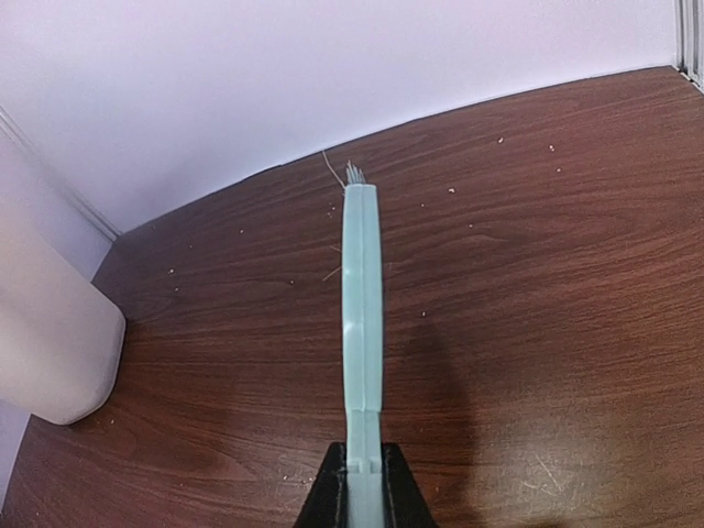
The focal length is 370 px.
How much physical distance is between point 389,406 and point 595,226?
0.209m

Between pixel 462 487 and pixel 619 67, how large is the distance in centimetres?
51.6

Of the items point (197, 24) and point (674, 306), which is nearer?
point (674, 306)

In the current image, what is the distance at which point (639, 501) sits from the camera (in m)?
0.133

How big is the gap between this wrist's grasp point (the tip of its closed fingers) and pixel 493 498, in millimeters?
140

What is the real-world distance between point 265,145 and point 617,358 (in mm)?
544

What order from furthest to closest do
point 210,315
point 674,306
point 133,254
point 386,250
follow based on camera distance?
point 133,254 → point 210,315 → point 386,250 → point 674,306

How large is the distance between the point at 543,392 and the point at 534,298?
0.229 ft

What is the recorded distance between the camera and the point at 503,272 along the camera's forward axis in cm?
26.9

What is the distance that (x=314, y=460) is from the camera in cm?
24.1

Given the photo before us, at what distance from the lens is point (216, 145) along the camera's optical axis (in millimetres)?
574

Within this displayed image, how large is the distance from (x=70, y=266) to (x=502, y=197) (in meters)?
0.545

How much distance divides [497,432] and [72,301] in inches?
19.46

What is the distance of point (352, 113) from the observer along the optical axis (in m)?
0.501

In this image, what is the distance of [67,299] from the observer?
377 mm

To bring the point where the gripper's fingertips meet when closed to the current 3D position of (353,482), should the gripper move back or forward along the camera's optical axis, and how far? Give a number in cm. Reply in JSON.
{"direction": "back", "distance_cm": 1.8}

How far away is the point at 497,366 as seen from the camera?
0.745 feet

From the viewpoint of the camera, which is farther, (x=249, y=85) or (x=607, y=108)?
(x=249, y=85)

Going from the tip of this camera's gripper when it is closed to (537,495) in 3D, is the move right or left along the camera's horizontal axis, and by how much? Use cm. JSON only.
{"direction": "right", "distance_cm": 10.0}

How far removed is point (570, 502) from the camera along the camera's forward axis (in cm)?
15.3

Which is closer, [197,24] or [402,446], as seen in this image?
[402,446]

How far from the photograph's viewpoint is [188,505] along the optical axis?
253mm

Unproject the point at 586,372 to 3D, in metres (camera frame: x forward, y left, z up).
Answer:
(0.195, -0.143, -0.069)

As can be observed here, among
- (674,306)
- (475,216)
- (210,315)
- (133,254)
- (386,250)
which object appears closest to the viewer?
(674,306)

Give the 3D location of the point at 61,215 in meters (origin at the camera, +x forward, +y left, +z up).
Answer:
(0.693, 0.709, 0.111)

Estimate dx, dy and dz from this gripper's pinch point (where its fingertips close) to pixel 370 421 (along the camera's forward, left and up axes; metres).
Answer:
(-0.004, -0.002, 0.014)

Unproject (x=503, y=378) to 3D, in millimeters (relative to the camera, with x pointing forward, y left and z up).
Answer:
(220, -94, -76)
